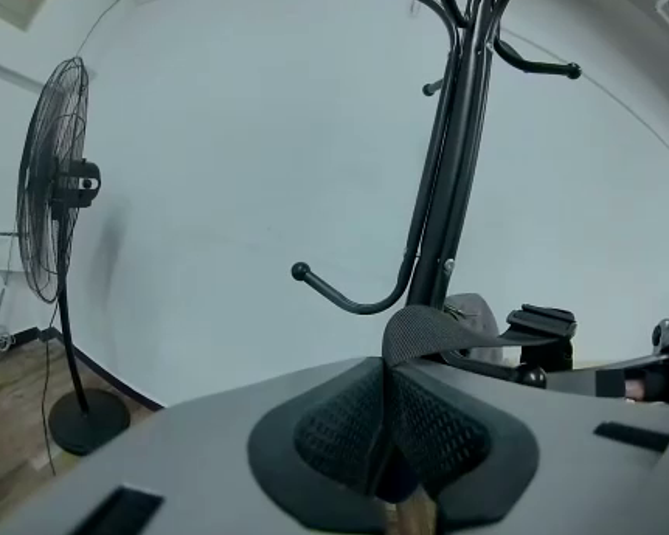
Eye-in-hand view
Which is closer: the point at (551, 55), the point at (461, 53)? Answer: the point at (461, 53)
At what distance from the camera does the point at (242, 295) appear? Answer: about 0.887 meters
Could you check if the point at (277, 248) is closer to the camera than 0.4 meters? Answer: no
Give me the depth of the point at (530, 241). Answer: about 0.736 meters
